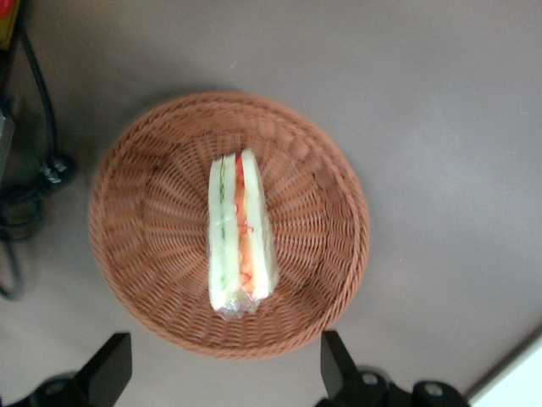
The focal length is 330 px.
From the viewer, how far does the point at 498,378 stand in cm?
41.7

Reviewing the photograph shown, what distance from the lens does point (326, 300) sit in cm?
35.7

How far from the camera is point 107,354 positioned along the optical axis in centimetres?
12.0

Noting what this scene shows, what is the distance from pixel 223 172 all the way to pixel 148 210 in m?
0.119

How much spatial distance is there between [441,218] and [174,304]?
32.6 centimetres

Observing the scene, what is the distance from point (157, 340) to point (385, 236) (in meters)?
0.330

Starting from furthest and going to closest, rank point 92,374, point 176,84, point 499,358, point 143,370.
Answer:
1. point 143,370
2. point 499,358
3. point 176,84
4. point 92,374

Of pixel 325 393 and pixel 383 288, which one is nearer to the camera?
pixel 383 288

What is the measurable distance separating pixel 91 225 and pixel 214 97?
7.40 inches

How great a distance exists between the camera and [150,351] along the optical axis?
452 millimetres

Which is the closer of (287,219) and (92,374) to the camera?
(92,374)

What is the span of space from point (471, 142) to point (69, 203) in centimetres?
47.1

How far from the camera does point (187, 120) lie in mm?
328

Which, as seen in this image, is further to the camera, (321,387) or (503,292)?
(321,387)

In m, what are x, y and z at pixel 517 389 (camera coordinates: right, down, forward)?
(0.311, 0.231, 0.417)

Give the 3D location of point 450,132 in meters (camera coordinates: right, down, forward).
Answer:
(0.188, -0.080, 0.346)

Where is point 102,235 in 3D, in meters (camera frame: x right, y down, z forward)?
(-0.182, 0.029, 0.350)

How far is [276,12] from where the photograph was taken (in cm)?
33.2

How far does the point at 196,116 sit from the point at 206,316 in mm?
233

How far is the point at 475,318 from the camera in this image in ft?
1.312

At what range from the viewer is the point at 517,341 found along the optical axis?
1.324ft

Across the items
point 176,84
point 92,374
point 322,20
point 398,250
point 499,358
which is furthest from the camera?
point 499,358

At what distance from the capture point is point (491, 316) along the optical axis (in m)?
0.398
